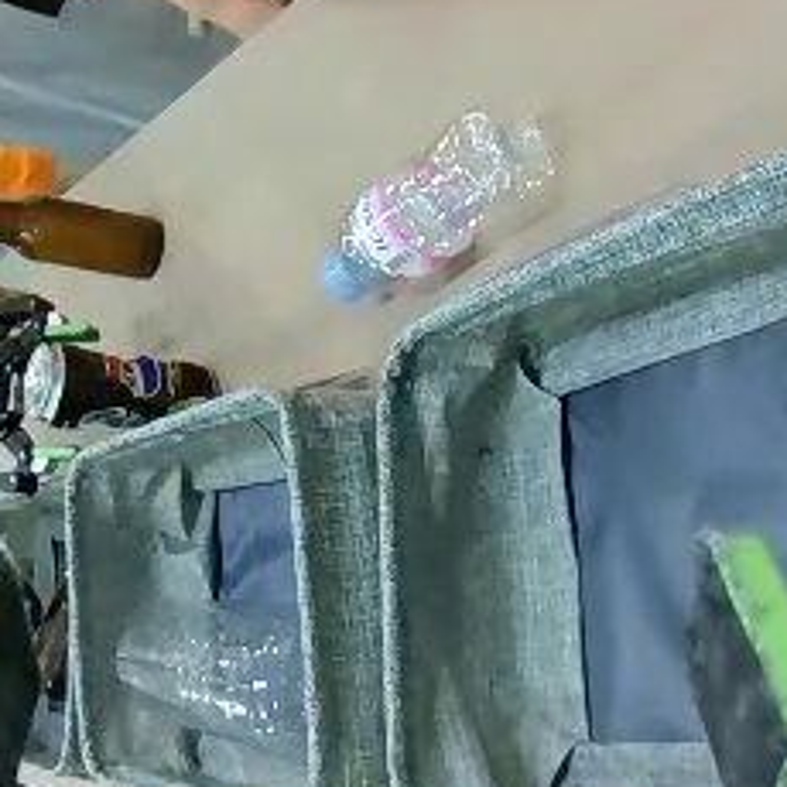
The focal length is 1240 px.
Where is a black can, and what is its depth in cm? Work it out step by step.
Location: (76, 384)
Opposite edges: (25, 384), (217, 384)
Apparent span = 217 - 25 = 192 px
True span ≈ 13.9 cm
Depth = focal length · true span / apparent span = 1240 · 13.9 / 192 = 89.8 cm
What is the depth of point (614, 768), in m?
0.487
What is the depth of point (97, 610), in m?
0.802
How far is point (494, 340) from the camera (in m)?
0.552
